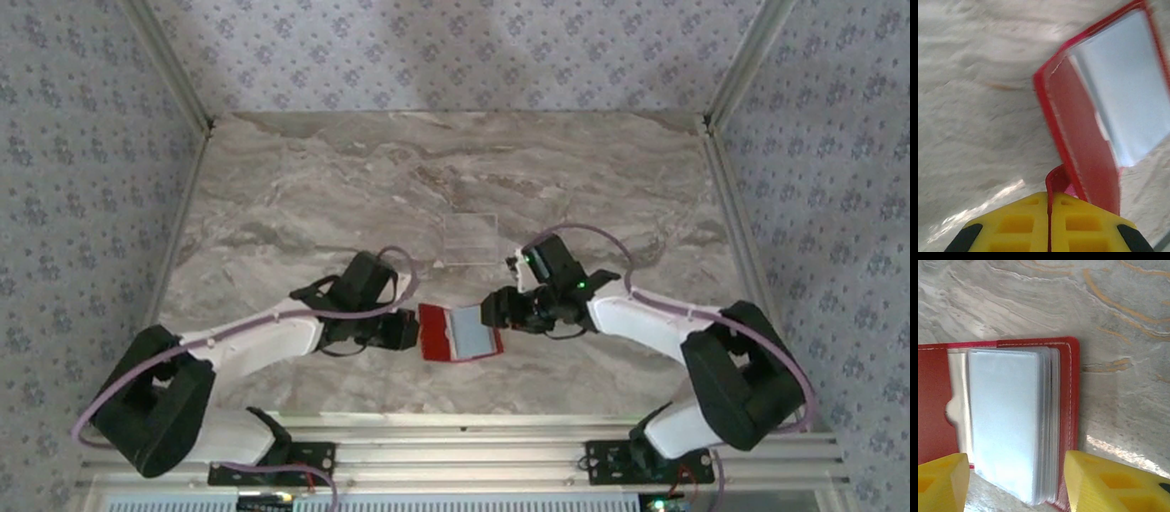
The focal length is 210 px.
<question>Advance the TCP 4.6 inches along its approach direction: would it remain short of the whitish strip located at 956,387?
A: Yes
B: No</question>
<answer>B</answer>
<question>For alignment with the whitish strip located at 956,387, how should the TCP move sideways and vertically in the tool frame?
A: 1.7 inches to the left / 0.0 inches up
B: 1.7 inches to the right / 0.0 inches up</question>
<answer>A</answer>
